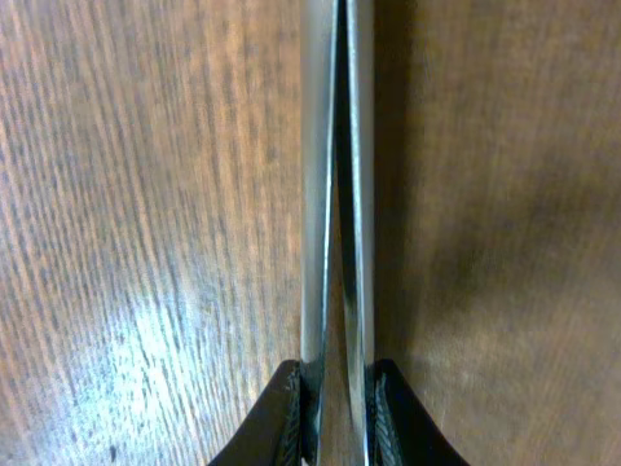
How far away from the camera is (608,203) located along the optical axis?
84mm

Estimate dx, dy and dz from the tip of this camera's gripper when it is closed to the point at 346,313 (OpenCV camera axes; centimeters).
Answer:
(0.2, -1.6, 0.0)

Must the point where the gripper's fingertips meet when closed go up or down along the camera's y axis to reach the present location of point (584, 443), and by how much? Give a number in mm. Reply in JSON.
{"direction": "down", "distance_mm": 28}

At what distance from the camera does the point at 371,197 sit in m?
0.08

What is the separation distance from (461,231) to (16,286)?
95mm

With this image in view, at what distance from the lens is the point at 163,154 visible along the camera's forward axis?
0.08m

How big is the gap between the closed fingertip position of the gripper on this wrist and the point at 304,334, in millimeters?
13

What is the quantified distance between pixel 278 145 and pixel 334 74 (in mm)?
16

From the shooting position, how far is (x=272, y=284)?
93 mm

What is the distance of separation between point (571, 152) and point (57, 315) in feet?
0.37

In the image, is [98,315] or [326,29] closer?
[326,29]

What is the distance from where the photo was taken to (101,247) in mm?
89

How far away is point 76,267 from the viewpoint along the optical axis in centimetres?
9.1

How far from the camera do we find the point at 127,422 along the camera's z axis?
11.0cm

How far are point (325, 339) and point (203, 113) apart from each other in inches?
2.19

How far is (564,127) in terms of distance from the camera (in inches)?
3.06

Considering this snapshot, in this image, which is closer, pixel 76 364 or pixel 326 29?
pixel 326 29

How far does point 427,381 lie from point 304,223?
5.4 centimetres

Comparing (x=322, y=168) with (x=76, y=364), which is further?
(x=76, y=364)

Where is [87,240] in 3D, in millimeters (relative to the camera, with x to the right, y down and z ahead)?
(-45, 1, 88)

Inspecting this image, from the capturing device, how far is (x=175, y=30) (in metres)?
0.07

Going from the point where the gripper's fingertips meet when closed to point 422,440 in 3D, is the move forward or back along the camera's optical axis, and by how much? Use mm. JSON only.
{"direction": "back", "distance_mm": 36}

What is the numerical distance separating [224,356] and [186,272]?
0.078 feet

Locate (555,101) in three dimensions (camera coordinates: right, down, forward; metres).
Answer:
(0.046, -0.025, 0.076)

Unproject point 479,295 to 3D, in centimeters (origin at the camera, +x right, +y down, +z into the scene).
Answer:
(3.9, 1.5, 9.4)
